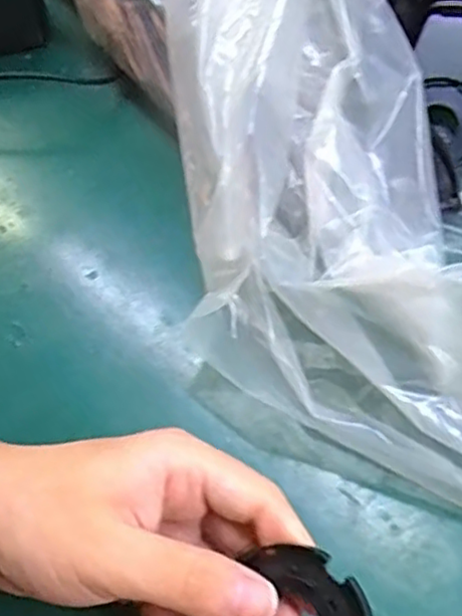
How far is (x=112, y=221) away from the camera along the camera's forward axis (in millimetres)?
389

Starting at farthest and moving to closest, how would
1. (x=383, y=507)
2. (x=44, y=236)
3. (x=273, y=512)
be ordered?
(x=44, y=236)
(x=383, y=507)
(x=273, y=512)

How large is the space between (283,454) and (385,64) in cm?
19.3

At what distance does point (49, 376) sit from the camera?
33.6 centimetres

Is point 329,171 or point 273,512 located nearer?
point 273,512

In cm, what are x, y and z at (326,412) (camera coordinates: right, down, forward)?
(4.3, 4.7, 30.8)

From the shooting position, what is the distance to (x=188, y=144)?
0.356 metres

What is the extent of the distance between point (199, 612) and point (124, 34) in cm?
32.1

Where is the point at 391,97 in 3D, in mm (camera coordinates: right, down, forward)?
(78, -103, 334)

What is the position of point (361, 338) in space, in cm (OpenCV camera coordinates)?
(5.4, 1.3, 28.6)

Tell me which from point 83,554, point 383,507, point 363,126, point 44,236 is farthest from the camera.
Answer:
point 44,236

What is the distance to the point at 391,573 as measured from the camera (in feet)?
0.949

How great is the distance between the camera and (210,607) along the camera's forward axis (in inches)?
8.67

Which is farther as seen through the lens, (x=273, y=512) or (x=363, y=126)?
(x=363, y=126)

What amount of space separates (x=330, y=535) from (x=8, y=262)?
21.5 centimetres

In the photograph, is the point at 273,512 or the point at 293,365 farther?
the point at 293,365

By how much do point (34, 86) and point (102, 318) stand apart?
159 mm

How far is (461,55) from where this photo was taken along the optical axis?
15.10 inches

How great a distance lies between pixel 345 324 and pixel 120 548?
0.132 m

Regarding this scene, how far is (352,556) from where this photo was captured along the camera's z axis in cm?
29.2

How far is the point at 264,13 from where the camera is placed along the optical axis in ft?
0.988

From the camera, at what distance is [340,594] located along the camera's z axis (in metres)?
0.223
